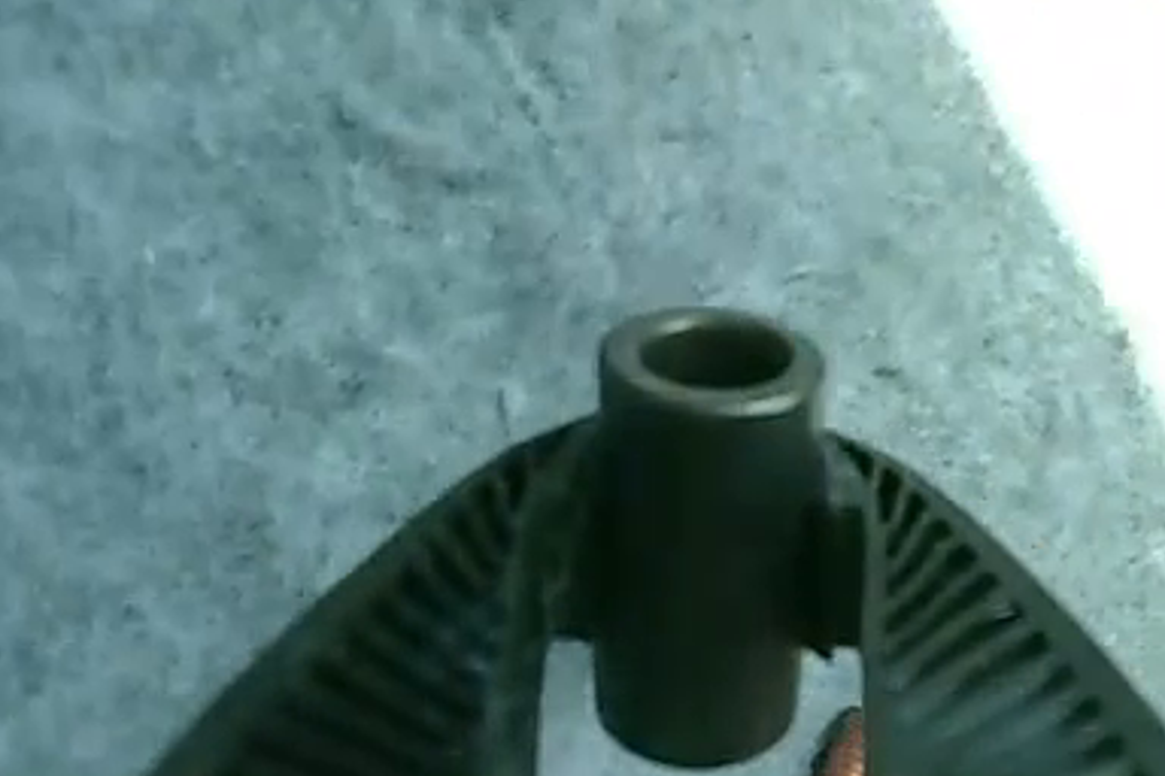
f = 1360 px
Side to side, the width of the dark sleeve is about 2.1 centimetres.
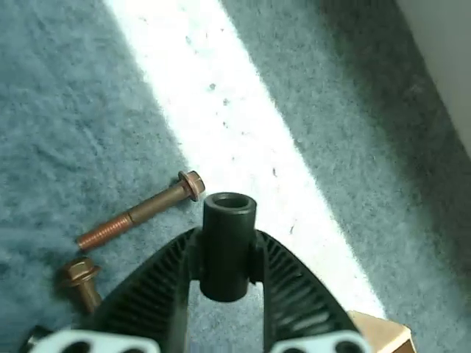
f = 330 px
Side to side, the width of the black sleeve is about 1.8 centimetres.
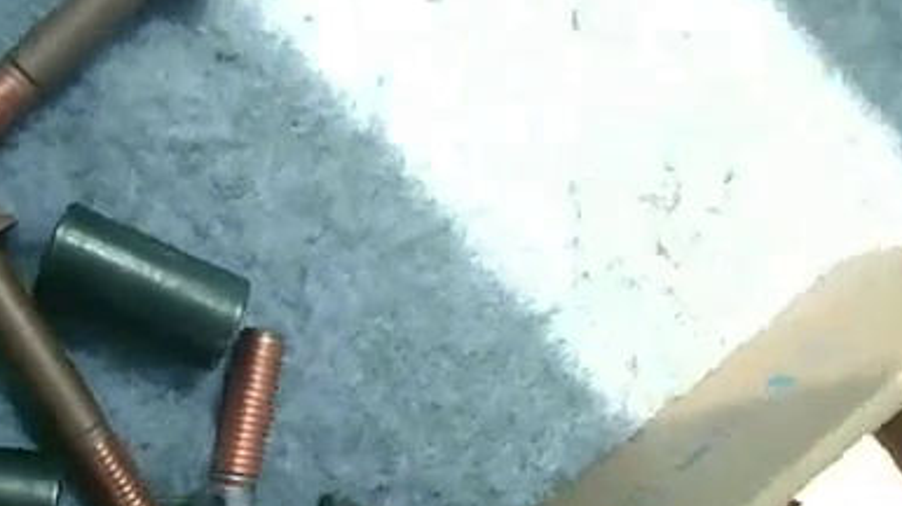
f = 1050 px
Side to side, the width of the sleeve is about 1.7 centimetres.
